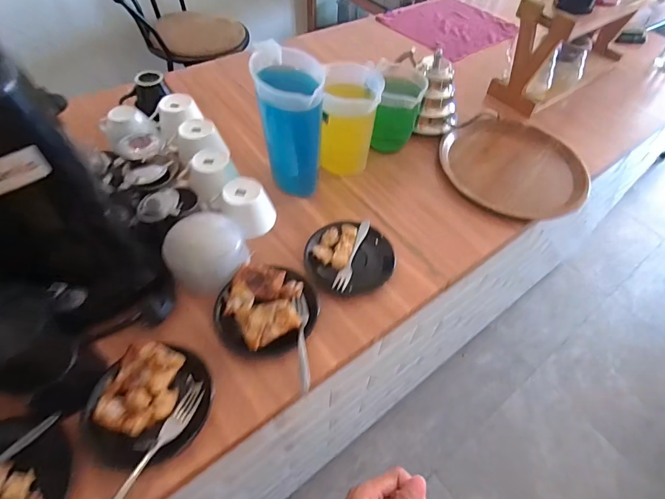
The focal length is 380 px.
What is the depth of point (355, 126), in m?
0.650
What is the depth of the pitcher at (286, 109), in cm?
64.8
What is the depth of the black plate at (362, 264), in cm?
60.9
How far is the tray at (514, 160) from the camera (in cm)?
78.1
